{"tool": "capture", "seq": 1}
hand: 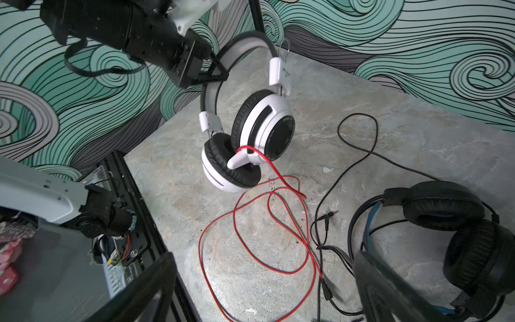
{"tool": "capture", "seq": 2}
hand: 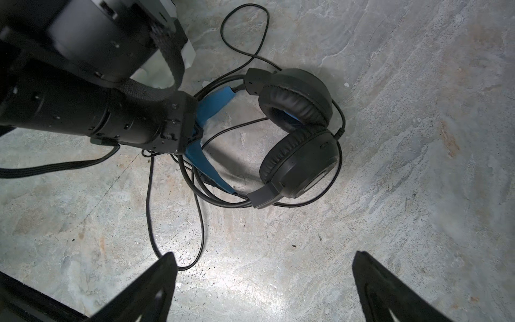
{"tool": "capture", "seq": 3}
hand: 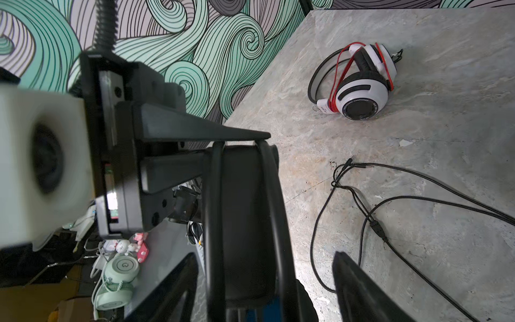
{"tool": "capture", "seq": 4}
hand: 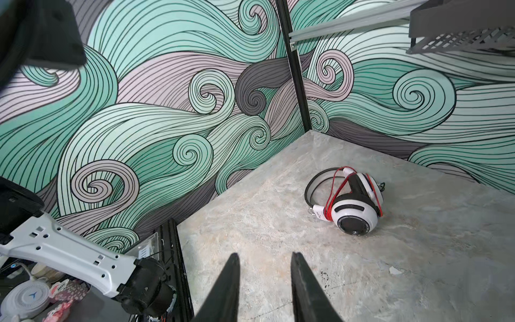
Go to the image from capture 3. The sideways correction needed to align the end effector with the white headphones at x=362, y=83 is 0.19 m to the right.
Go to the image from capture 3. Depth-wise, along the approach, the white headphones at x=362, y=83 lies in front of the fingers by 0.31 m.
